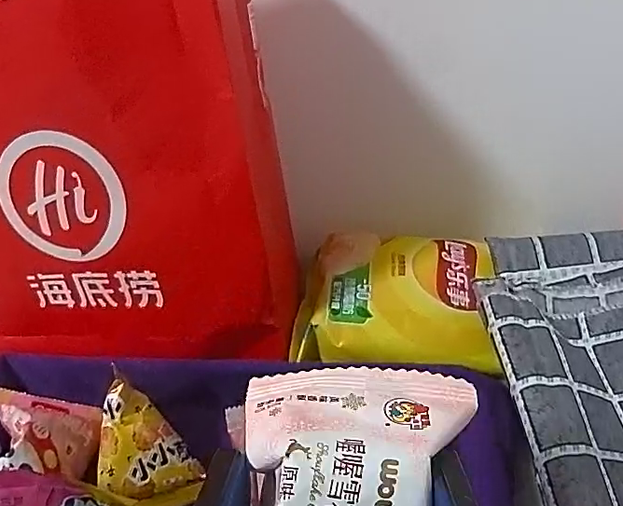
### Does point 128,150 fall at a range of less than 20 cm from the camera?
No

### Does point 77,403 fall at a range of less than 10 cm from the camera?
No

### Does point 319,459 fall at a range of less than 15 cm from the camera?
Yes

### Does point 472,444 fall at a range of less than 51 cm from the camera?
Yes

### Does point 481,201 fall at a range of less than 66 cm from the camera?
Yes

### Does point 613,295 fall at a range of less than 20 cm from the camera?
No

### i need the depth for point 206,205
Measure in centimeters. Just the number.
28.9

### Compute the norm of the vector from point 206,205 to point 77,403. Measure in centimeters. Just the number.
15.9

